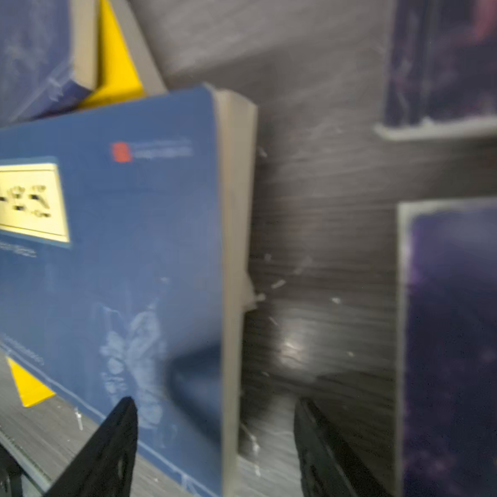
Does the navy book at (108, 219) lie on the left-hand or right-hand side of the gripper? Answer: Left, I think.
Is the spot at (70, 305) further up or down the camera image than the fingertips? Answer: The spot at (70, 305) is further up in the camera image.
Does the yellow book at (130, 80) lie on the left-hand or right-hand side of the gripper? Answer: Left, I think.
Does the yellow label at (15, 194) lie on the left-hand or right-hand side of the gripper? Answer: Left, I think.
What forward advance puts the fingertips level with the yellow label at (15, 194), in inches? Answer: About 3 in.
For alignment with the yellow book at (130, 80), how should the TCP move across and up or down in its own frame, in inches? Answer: It's 1 in left and 4 in up in the gripper's frame.
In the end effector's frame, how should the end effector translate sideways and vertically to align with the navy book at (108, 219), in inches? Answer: Aligning the claw with the navy book at (108, 219) in the tool frame takes 1 in left and 2 in up.
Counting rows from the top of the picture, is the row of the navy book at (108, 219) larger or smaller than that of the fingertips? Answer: The row number is smaller for the navy book at (108, 219).
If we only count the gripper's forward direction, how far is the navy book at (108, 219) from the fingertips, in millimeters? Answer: Around 35 mm forward.
